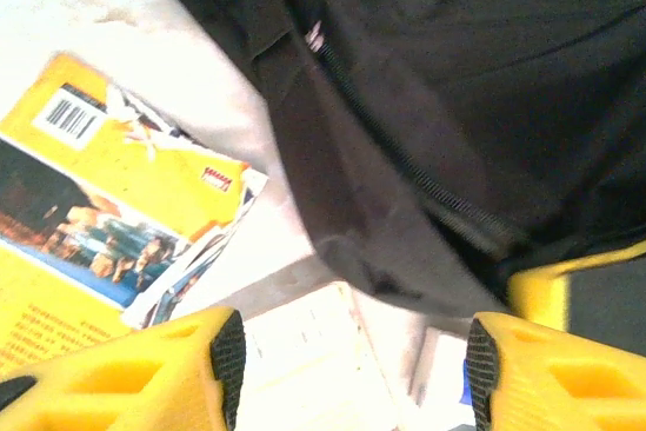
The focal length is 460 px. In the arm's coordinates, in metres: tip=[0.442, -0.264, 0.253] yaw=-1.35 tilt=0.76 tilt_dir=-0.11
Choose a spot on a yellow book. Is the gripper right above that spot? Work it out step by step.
Yellow book: at (90, 184)
Where the gripper would land: (254, 299)
Gap right in the image ≈ -0.107 m
Gap up in the image ≈ 0.070 m
Image right, in the arm's axes = (cos(yaw), sin(yaw)) = (cos(-1.35), sin(-1.35)) = (0.219, -0.976)
Image up, in the arm's axes = (-sin(yaw), cos(yaw)) = (0.976, 0.219)
Move = gap right · image right + gap up · image up = -0.107 · (0.219, -0.976) + 0.070 · (0.976, 0.219) = (0.045, 0.120) m
Target = tip + move = (0.442, -0.264) + (0.045, 0.120) = (0.487, -0.144) m
Distance to move = √(0.045² + 0.120²) = 0.128 m
Lined up (within 0.02 m)? 0.128 ≥ 0.02, so no
